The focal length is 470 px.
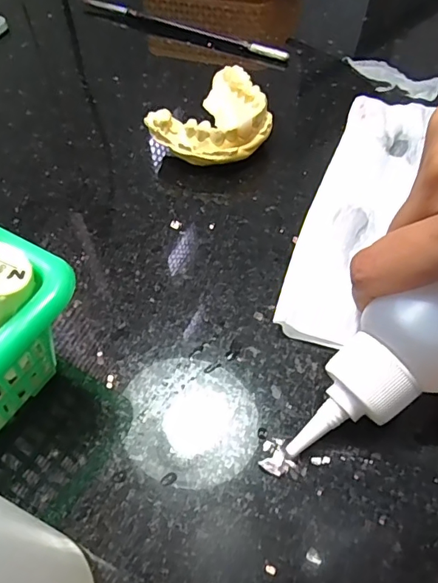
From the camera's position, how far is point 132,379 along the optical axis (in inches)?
7.37

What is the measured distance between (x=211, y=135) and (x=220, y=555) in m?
0.191

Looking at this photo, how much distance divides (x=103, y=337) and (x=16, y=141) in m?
0.157

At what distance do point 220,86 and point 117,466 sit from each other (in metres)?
0.216

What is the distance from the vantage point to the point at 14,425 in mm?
182

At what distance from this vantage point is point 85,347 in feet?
0.644

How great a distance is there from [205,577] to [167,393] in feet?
0.210

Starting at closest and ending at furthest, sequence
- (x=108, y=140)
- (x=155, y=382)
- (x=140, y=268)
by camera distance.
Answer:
(x=155, y=382) → (x=140, y=268) → (x=108, y=140)

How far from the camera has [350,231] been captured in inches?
8.91

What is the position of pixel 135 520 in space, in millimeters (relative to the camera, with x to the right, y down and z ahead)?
(-28, 77, 156)

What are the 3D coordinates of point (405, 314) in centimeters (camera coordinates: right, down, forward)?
(6.1, 0.7, 15.5)

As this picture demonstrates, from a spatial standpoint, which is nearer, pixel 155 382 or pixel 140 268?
pixel 155 382

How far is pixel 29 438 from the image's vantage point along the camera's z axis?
0.186m

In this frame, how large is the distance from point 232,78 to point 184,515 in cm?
23.0

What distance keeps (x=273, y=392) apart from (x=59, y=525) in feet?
0.289

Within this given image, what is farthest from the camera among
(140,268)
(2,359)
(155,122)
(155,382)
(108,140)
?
(108,140)

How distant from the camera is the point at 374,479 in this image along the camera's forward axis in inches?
6.38

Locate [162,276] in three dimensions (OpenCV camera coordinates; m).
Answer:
(-0.026, -0.007, 0.218)

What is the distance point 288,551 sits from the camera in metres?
0.150

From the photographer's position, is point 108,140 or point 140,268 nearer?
point 140,268

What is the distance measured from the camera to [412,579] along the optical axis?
5.68 inches

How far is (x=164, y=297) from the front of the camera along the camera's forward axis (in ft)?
0.692

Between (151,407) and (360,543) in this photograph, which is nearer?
(360,543)
